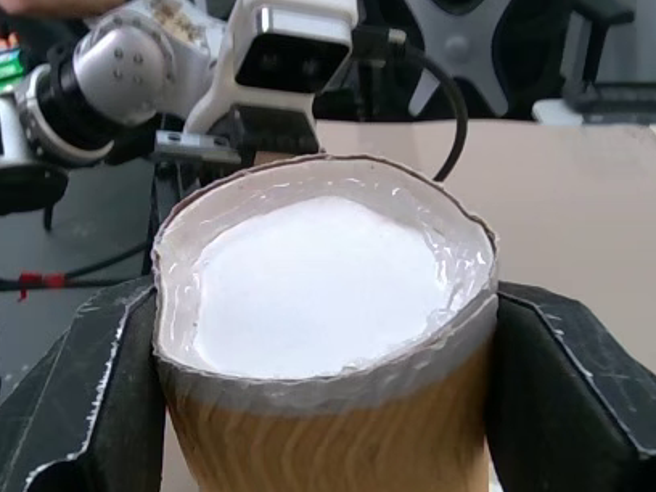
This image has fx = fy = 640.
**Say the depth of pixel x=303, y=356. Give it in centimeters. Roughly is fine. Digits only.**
8

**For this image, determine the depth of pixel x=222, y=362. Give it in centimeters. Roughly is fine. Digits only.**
8

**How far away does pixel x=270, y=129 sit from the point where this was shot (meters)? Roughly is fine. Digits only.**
0.30

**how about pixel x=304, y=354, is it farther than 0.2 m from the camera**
No.

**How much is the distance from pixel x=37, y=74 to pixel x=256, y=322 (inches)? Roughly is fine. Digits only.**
16

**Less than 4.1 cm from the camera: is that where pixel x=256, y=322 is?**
No.

